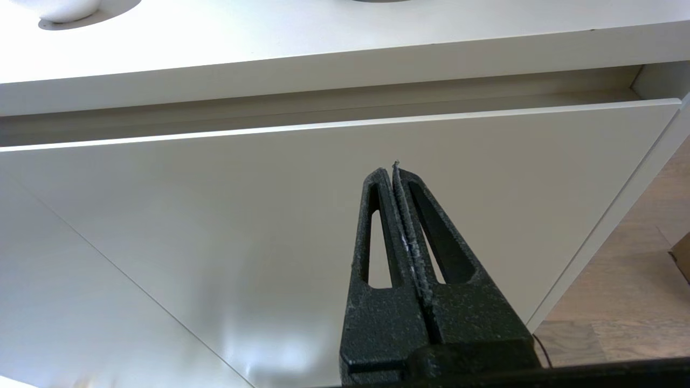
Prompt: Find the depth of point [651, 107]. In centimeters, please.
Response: The depth is 21.8 cm.

